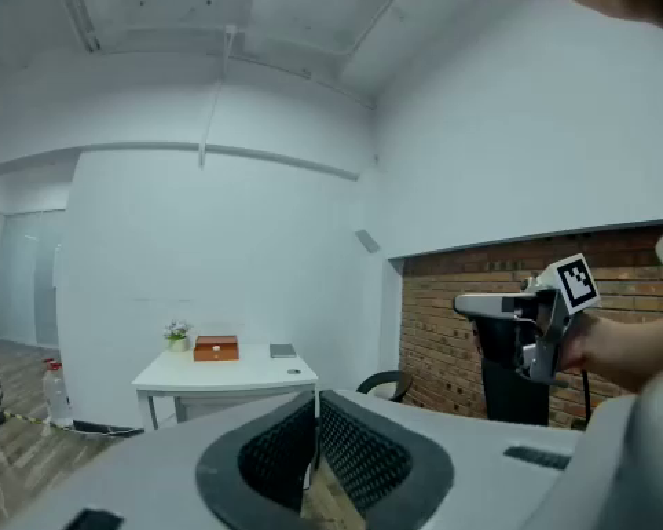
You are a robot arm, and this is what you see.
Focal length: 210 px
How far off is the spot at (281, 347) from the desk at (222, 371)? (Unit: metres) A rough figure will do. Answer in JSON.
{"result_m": 0.5}

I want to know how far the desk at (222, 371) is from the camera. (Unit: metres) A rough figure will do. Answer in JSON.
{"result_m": 0.8}

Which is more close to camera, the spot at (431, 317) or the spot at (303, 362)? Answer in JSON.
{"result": "spot at (303, 362)"}

